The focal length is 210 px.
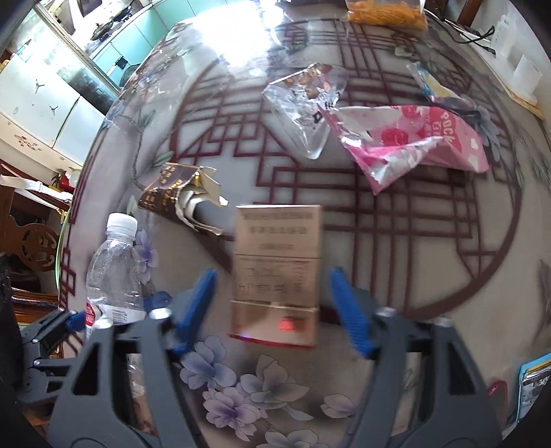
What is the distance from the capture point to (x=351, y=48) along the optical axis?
0.655ft

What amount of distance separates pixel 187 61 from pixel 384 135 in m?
0.332

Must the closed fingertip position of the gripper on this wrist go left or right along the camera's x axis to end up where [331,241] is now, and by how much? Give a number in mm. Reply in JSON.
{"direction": "right", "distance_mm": 39}

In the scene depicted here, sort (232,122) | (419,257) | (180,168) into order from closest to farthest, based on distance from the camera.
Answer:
1. (419,257)
2. (180,168)
3. (232,122)

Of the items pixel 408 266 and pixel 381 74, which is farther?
pixel 381 74

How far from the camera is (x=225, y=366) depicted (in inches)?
5.26

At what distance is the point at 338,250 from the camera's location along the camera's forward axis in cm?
14.2

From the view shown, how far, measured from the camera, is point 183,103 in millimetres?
225

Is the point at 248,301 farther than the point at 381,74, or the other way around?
the point at 381,74

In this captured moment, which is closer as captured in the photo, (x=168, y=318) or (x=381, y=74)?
(x=168, y=318)

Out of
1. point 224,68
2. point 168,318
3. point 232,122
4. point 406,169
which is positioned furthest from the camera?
point 224,68

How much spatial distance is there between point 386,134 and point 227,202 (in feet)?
0.431

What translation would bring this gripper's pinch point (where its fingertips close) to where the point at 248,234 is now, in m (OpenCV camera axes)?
(-0.017, -0.025, 0.003)

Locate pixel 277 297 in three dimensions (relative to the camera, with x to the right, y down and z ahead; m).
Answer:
(0.002, 0.048, 0.118)

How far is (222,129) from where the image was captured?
0.637ft

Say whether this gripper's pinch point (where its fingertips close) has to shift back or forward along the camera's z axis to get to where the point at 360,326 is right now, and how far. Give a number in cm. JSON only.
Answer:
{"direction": "back", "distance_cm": 5.9}

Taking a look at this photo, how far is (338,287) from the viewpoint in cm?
9.9

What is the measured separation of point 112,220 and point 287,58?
267 millimetres

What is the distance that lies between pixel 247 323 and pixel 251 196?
0.313 feet

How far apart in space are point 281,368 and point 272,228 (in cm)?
10.4

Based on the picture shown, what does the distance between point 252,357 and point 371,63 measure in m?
0.322

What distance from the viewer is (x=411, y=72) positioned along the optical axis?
129 millimetres

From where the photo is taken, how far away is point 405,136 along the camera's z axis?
12.0 centimetres

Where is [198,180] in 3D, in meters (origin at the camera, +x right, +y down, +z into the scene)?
(-0.055, -0.026, 0.146)

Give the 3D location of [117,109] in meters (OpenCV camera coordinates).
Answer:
(-0.296, -0.202, 0.279)

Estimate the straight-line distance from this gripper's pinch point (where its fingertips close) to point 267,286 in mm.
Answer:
11

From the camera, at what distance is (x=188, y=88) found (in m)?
0.233
